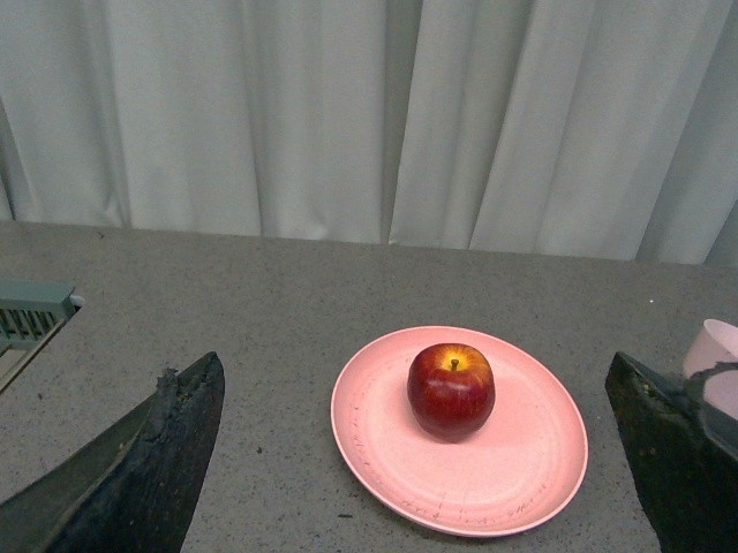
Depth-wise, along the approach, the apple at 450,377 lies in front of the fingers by 21.4 cm.
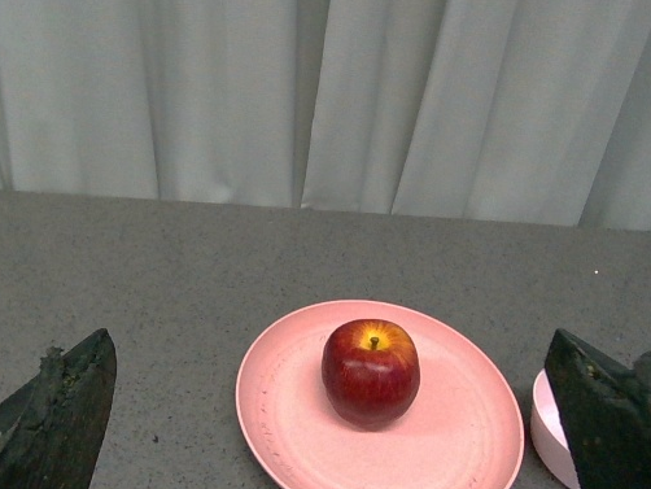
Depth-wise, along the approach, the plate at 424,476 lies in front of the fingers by 17.0 cm.
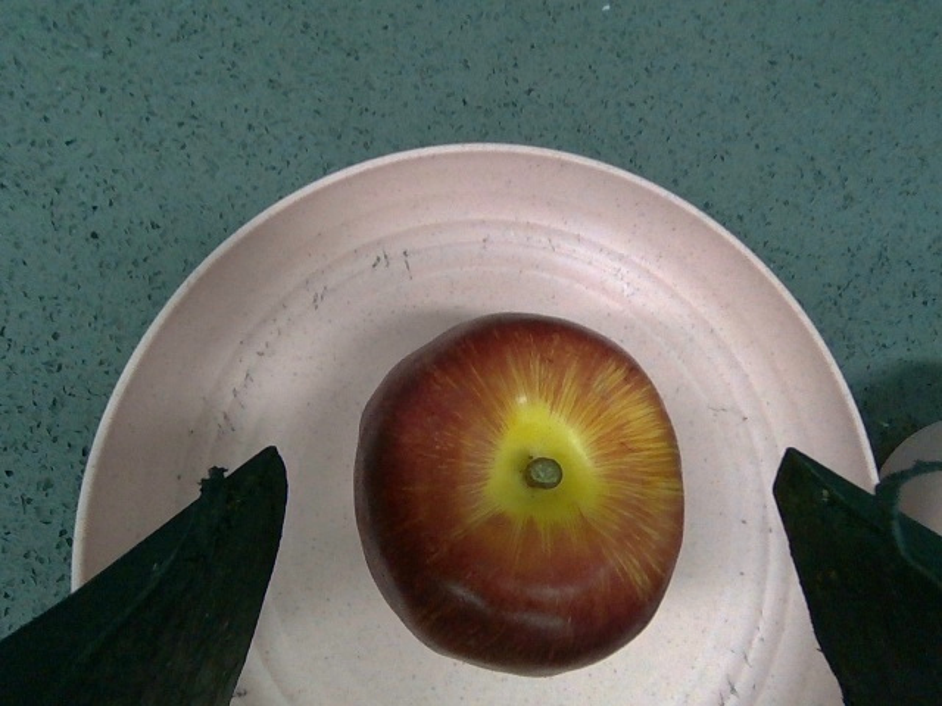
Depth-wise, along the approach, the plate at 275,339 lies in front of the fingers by 7.6 cm.
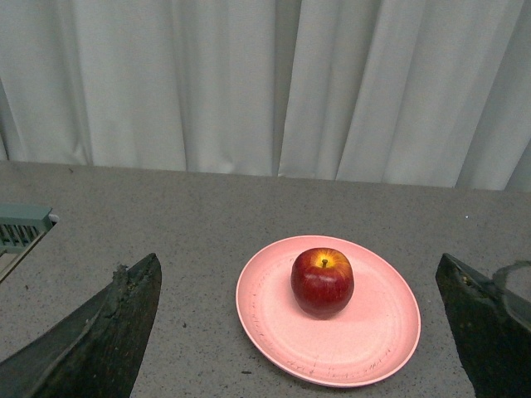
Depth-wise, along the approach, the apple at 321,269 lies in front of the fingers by 21.7 cm.
